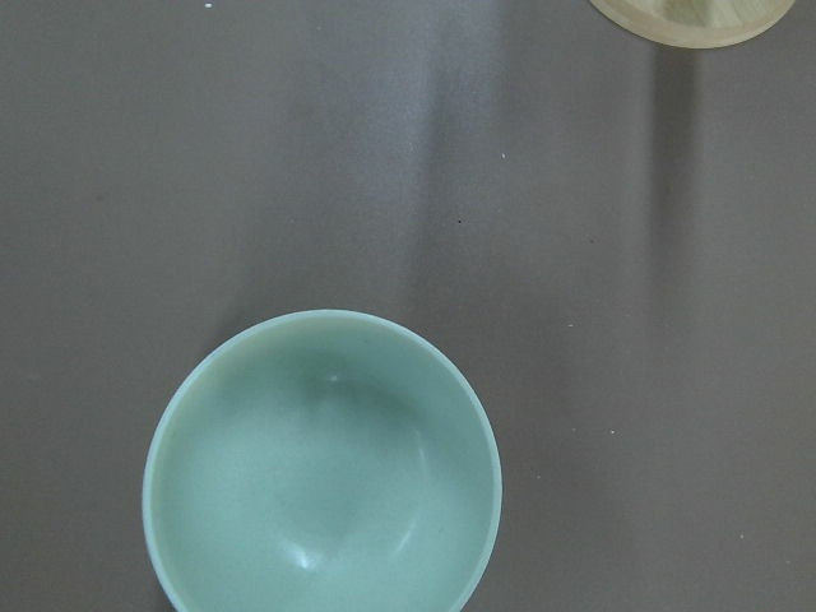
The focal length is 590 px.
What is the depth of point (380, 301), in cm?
29.5
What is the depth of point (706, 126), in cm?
32.3
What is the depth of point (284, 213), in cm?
30.2
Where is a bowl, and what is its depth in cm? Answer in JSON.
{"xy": [324, 471], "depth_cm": 27.4}
